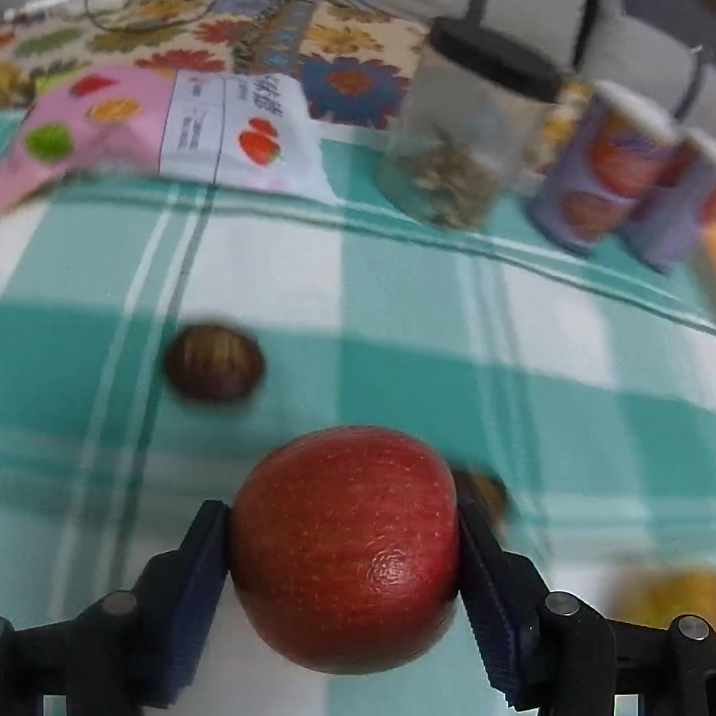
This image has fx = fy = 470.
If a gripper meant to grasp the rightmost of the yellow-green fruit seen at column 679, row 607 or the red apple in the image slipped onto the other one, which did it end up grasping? The red apple
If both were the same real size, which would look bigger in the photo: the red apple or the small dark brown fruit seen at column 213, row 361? The red apple
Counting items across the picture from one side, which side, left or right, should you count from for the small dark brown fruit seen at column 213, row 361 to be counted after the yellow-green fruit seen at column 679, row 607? Right
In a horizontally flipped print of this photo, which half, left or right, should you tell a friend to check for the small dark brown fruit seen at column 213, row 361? Right
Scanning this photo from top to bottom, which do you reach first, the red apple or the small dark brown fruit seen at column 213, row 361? The small dark brown fruit
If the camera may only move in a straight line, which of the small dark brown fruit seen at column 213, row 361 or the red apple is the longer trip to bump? The small dark brown fruit
